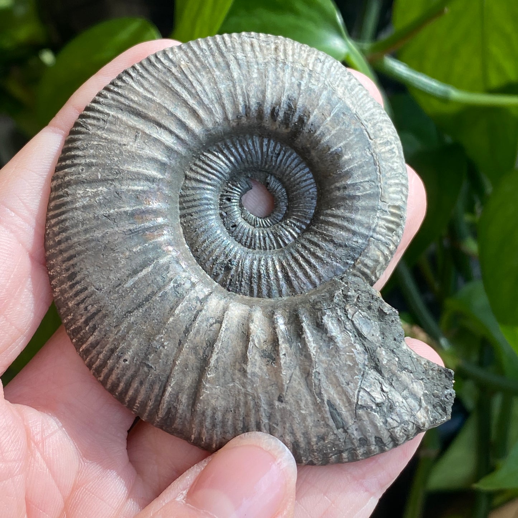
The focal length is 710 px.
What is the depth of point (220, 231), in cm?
13.5
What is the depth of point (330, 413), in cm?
12.4
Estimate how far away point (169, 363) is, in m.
0.12
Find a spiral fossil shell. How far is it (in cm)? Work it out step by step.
Location: (235, 269)
Endpoints: (148, 58), (344, 459)
Span in the image = sqrt((344 - 148)**2 + (459 - 58)**2) = 446 px
Physical span ~ 8.2 cm
Depth = focal length * physical span / span in the image = 710 * 8.2 / 446 = 13.1 cm
